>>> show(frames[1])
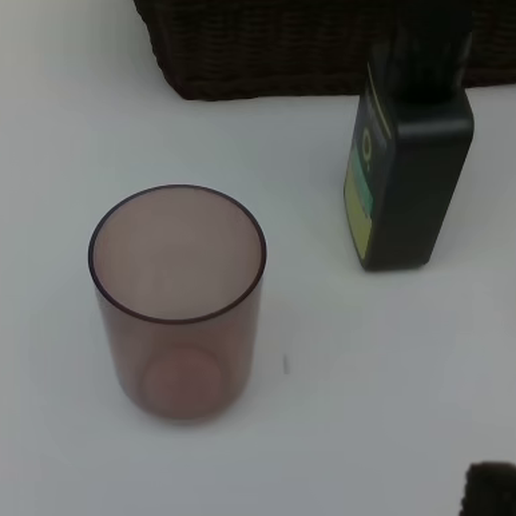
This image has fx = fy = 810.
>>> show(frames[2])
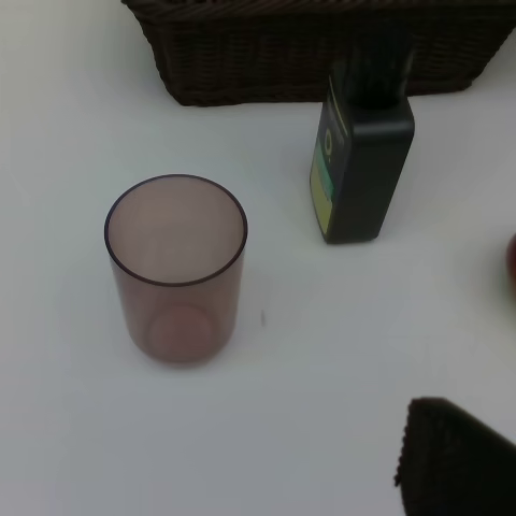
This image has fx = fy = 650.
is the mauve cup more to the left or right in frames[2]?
Left.

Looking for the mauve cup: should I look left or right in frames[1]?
Left.

